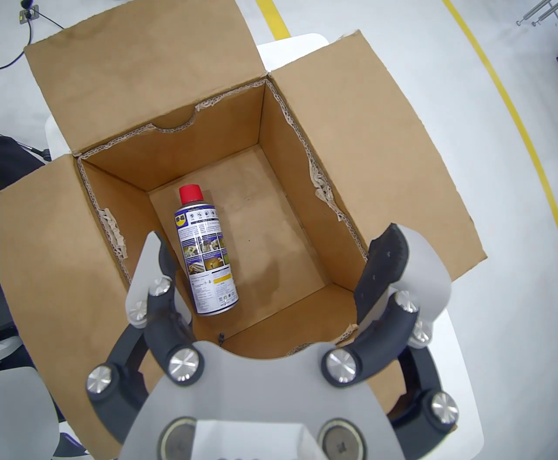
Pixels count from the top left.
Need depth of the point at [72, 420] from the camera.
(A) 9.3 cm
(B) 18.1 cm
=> B
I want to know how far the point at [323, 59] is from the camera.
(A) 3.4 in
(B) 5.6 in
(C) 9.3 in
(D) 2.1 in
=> C
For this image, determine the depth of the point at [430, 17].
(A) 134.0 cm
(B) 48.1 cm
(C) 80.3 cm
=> A
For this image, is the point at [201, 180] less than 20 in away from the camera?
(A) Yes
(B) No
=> A
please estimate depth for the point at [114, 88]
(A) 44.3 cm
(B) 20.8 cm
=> B
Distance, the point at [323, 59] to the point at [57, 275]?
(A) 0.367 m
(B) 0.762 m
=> A
